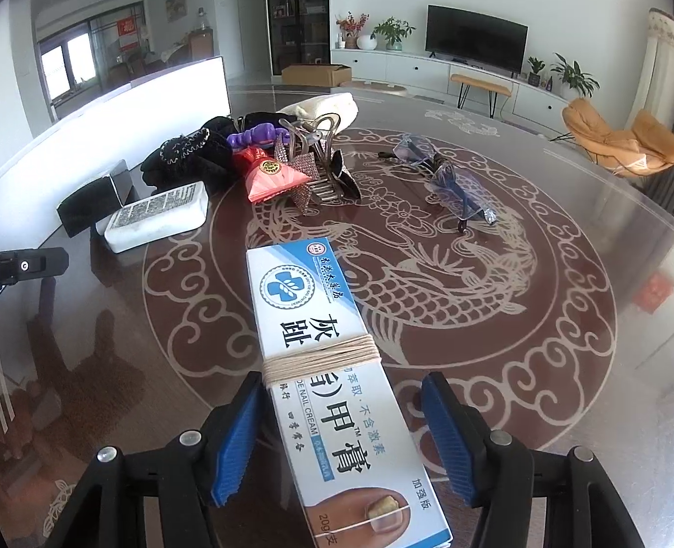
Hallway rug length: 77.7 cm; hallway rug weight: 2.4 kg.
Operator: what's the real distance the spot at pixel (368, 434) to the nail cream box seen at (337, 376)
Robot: They're about 2.3 cm apart.
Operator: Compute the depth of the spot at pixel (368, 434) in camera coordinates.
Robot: Its depth is about 8.4 cm.
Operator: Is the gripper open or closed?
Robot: It is open.
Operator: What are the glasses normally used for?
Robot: They are worn over the eyes, usually to help someone see clearly.
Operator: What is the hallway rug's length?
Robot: 77.7 cm
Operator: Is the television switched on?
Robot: No, the television's screen is dark.
